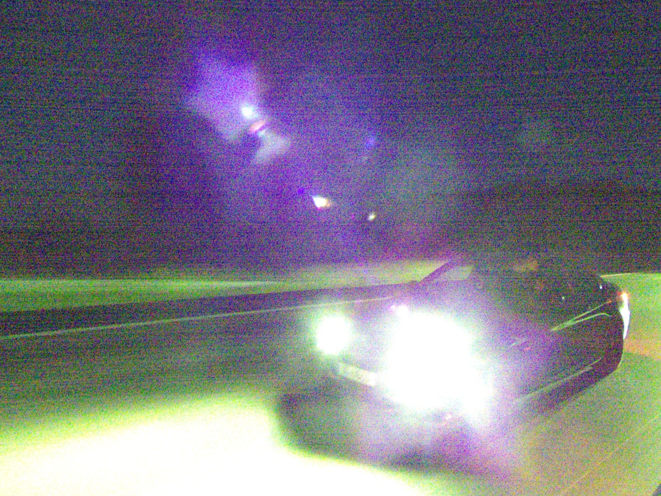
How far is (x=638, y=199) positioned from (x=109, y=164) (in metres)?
74.5

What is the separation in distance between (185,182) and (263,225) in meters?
10.7

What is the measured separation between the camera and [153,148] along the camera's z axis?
26.3m

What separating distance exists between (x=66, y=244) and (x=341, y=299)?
20.0 meters

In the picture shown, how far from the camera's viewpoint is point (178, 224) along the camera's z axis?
25956 millimetres

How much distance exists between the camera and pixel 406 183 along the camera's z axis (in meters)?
45.5

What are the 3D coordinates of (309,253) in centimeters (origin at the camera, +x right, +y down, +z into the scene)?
(-151, 40, 3123)

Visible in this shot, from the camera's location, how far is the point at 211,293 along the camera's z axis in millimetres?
13045

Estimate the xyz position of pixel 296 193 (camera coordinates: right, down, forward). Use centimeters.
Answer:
(-301, -455, 3839)

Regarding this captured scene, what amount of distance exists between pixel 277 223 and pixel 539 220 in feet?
185

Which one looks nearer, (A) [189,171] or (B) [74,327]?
(B) [74,327]

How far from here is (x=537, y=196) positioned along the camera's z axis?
78.7 meters

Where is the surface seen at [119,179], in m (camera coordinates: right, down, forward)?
(-12.82, -3.99, 26.91)

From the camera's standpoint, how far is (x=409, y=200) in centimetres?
4564

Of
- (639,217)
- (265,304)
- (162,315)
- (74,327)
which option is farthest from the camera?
(639,217)

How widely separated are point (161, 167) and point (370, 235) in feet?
72.5

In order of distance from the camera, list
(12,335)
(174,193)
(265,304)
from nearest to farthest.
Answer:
(12,335), (265,304), (174,193)

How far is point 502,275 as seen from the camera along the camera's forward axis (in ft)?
19.6

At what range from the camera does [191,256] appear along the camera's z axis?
26.9 metres

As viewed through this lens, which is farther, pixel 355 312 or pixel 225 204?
pixel 225 204

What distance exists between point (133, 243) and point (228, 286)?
15335mm

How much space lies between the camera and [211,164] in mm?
28486

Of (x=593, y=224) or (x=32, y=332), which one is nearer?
(x=32, y=332)
